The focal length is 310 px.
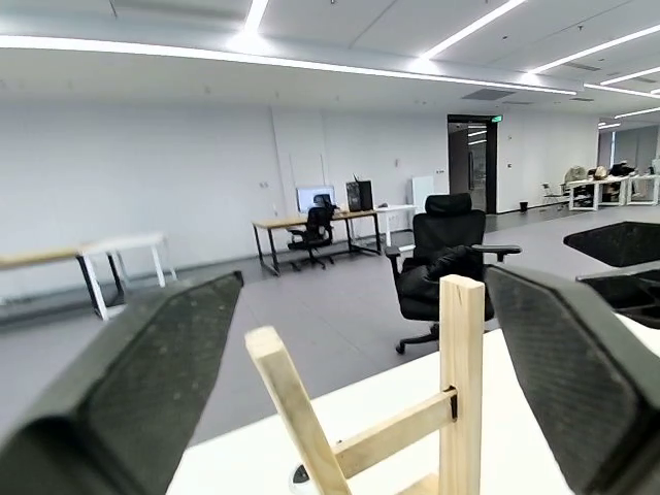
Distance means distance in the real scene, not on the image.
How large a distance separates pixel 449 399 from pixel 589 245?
0.148 m

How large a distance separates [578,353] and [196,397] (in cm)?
7.8

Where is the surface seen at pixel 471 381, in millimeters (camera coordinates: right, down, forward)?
(93, 81, 218)

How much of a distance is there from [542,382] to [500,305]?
2.2 centimetres

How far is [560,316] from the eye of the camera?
0.062m

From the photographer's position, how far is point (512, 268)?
8.3cm

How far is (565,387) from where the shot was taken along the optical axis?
0.061 m

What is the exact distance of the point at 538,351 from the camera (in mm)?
70

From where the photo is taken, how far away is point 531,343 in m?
0.072

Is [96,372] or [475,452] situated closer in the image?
[96,372]

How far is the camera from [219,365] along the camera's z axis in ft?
0.263

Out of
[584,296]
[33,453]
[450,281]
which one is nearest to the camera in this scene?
[33,453]

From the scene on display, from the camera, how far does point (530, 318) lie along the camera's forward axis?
0.072m

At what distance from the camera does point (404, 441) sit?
0.214 metres

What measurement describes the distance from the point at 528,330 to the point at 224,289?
7.7cm

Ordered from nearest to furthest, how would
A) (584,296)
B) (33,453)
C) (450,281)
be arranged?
(33,453)
(584,296)
(450,281)

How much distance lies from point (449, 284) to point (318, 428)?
0.417 ft

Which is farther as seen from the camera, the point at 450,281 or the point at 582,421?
the point at 450,281

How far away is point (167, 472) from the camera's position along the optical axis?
6.1cm

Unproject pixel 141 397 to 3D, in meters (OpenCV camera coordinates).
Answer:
(-0.036, 0.024, 0.056)

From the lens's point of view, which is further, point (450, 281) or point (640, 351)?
point (450, 281)

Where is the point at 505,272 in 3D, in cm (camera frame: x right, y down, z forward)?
(4.4, 0.2, 8.3)

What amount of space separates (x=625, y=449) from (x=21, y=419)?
3.57 inches
